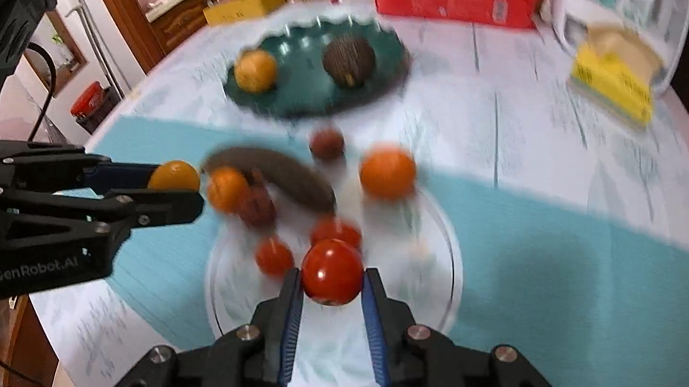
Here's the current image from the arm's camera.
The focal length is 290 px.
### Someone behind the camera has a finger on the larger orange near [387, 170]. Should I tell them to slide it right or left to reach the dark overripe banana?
Left.

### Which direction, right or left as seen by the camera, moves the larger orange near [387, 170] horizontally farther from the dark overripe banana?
Right.

